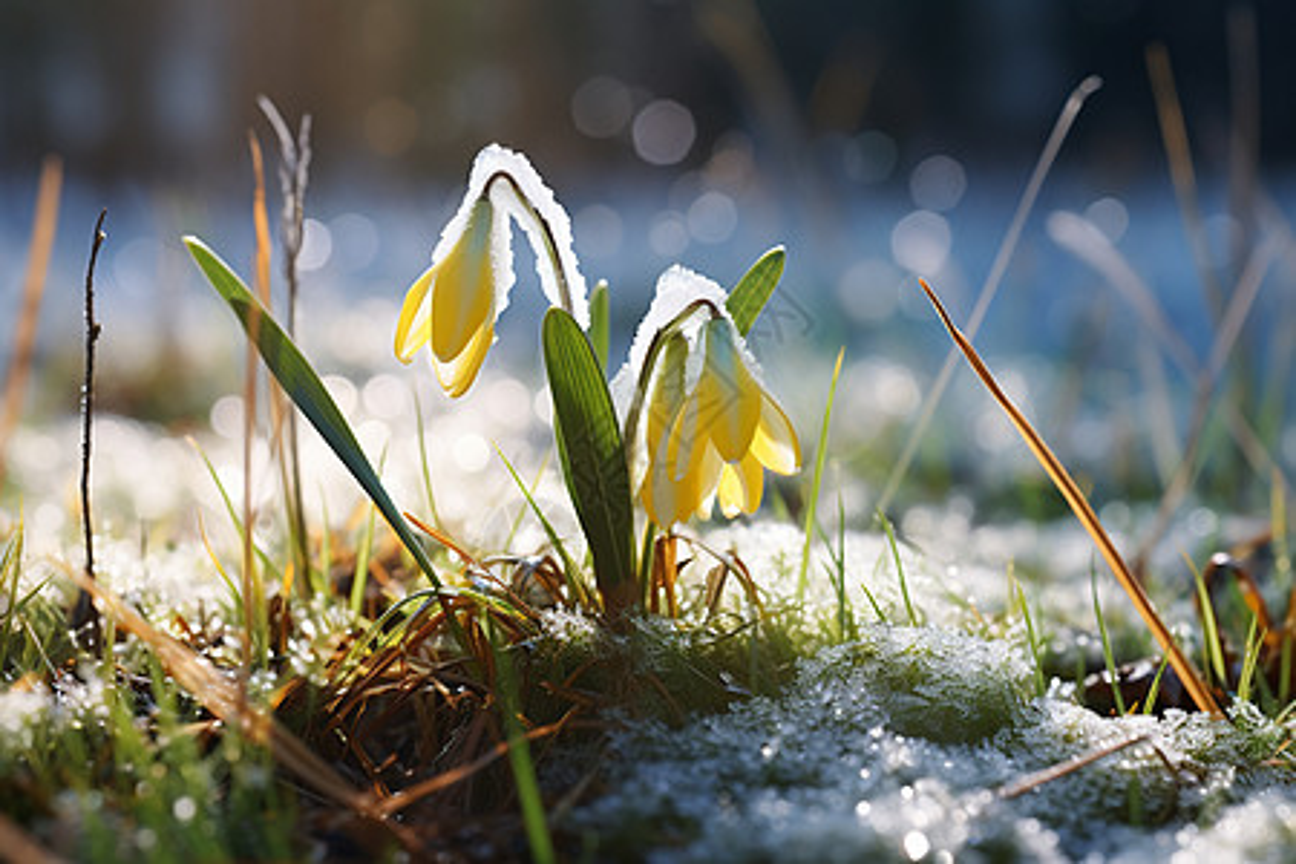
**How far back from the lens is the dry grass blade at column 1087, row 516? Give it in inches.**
Maybe 14.5 in.

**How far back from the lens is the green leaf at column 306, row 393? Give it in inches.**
Maybe 14.3 in.

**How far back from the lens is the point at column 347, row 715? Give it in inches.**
Maybe 14.8 in.

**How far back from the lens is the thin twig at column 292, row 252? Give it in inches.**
Maybe 16.0 in.

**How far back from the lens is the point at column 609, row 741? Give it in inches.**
Maybe 14.0 in.

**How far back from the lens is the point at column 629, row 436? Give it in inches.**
Maybe 14.7 in.

